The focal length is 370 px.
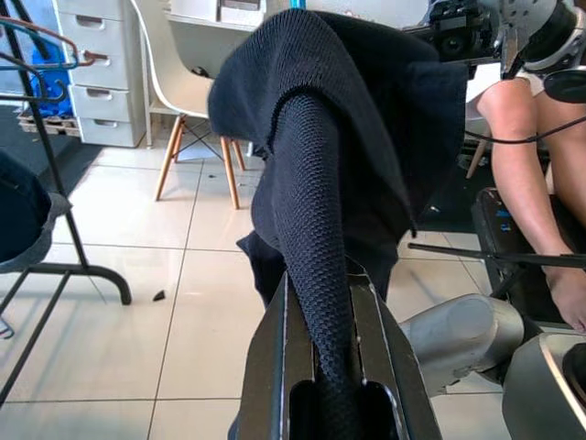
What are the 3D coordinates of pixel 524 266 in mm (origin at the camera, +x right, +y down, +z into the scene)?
(516, 106, 846)

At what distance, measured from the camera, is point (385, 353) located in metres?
0.067

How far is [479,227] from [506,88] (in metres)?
0.367

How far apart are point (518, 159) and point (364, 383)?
41.43 inches

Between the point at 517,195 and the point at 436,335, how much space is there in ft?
2.224

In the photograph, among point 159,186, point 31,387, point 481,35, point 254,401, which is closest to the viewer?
point 254,401

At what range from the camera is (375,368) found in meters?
0.064

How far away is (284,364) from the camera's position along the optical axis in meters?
0.065

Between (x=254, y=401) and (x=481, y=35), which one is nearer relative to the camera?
(x=254, y=401)

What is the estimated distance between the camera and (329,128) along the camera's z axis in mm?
95

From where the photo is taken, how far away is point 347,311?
7.1 centimetres

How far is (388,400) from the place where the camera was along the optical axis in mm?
61

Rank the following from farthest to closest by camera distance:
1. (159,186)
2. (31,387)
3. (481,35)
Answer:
(159,186)
(31,387)
(481,35)

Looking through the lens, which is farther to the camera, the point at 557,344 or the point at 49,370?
the point at 49,370

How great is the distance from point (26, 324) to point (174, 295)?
1.268 ft

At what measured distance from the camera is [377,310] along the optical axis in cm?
7.5

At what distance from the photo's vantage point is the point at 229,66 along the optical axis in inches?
4.65

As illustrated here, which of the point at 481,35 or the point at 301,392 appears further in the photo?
the point at 481,35

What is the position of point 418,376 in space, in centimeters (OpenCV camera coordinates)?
(2.1, 2.7, 6.5)

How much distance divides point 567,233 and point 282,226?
1.129 m

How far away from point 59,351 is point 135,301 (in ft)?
0.744

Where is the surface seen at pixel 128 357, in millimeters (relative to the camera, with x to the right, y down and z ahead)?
(-439, 361, 975)

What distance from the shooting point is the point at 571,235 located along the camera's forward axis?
0.960 metres
